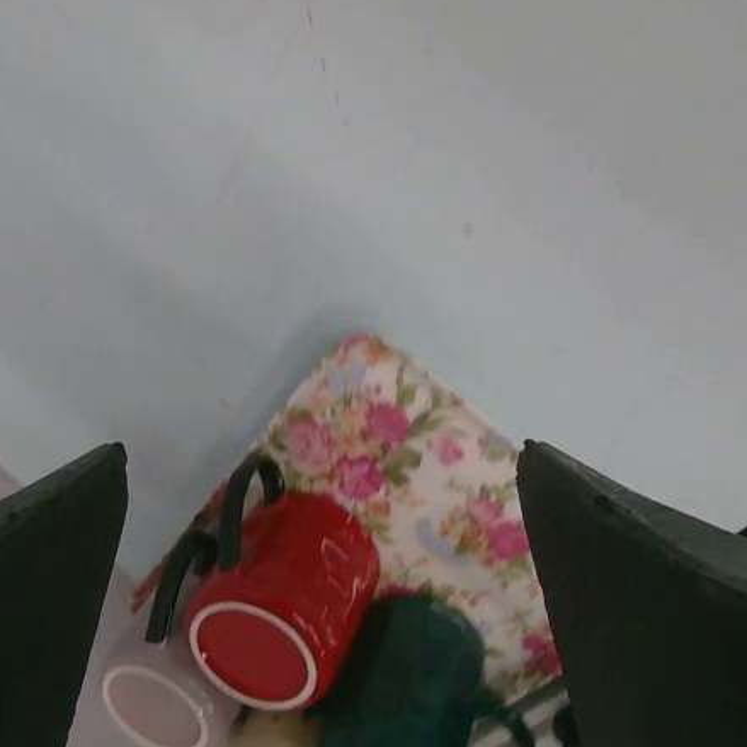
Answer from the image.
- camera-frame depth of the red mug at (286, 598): 12.6 inches.
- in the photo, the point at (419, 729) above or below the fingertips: Below.
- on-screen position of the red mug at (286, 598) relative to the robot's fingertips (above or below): Below.
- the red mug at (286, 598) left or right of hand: Left.
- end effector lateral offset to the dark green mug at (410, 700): Right by 1.7 inches.
